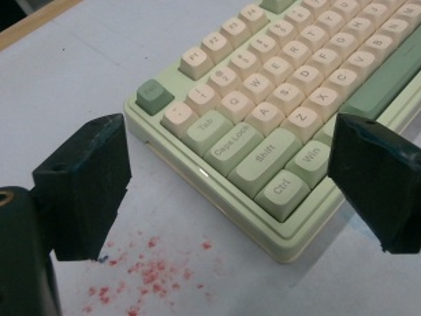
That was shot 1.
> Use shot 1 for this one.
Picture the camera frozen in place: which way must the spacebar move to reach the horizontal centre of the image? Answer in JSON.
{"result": "left"}
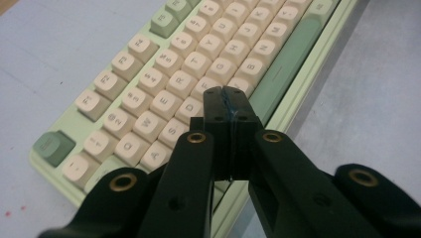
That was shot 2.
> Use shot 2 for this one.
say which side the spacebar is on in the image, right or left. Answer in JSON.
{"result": "right"}
